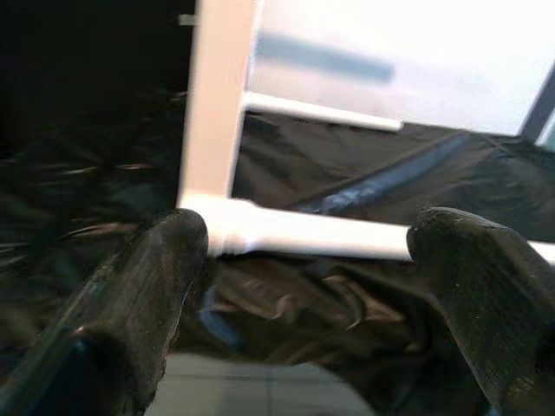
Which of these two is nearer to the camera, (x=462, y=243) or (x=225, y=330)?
(x=462, y=243)

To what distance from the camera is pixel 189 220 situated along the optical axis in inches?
3.62

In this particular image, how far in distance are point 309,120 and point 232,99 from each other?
0.52 m

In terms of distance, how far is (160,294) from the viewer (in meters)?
0.07

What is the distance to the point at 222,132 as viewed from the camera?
10.29 inches

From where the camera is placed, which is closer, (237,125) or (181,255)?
(181,255)

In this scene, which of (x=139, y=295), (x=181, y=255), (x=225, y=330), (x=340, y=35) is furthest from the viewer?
(x=340, y=35)

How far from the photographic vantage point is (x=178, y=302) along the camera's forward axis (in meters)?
0.08

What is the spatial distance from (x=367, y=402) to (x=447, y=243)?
28.5cm

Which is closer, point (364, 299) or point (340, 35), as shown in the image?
point (364, 299)

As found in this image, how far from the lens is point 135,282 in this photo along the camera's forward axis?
0.209 feet

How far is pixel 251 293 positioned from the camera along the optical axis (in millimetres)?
266

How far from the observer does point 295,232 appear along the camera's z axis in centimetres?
30.9

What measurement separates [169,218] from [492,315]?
74mm

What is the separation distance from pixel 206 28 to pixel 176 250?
0.19m

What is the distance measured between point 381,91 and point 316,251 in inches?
28.76

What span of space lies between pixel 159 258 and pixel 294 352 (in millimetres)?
213

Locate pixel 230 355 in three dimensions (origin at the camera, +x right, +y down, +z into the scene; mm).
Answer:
(-38, 113, 262)

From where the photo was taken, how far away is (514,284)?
63 millimetres

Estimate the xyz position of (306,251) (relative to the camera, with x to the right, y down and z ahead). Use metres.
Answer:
(0.023, 0.040, 0.315)

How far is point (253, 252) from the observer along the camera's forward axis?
310mm

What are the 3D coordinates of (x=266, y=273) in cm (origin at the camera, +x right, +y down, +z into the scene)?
(-1.2, 5.5, 28.6)

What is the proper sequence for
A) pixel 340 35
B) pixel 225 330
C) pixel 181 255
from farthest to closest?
1. pixel 340 35
2. pixel 225 330
3. pixel 181 255
